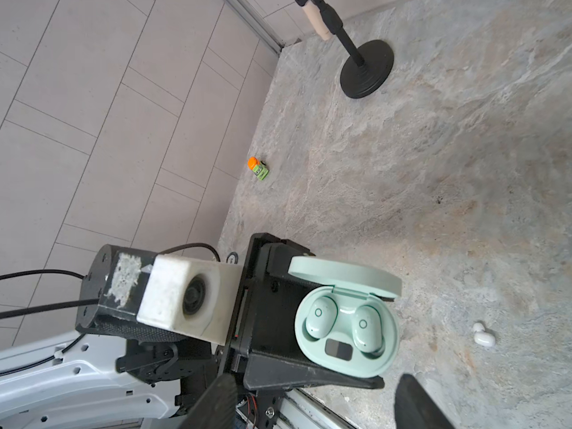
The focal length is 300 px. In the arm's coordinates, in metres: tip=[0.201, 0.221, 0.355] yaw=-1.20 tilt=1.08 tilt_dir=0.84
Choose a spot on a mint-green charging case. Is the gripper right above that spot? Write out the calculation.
Mint-green charging case: at (356, 285)
Where the gripper would land: (502, 376)
Offset right in the picture ≈ -0.004 m
Offset up in the picture ≈ 0.040 m
Picture right, in the arm's axes = (cos(yaw), sin(yaw)) = (cos(-1.20), sin(-1.20)) = (0.362, -0.932)
Picture up, in the arm's axes = (-sin(yaw), cos(yaw)) = (0.932, 0.362)
Move = offset right × picture right + offset up × picture up = -0.004 × (0.362, -0.932) + 0.040 × (0.932, 0.362) = (0.036, 0.018) m
Goal = tip + move = (0.201, 0.221) + (0.036, 0.018) = (0.237, 0.239) m
Length of the move = √(0.036² + 0.018²) = 0.040 m
Lined up (within 0.02 m)? 0.040 ≥ 0.02, so no
